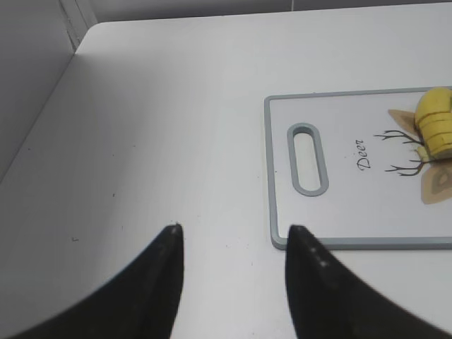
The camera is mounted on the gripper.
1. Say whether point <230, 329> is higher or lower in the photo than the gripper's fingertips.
lower
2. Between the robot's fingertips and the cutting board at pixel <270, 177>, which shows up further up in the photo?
the cutting board at pixel <270, 177>
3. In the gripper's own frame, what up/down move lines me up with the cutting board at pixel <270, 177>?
down 8.9 cm
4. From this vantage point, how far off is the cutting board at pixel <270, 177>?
40.0 cm
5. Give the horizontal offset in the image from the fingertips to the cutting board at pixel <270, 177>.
right 4.6 cm
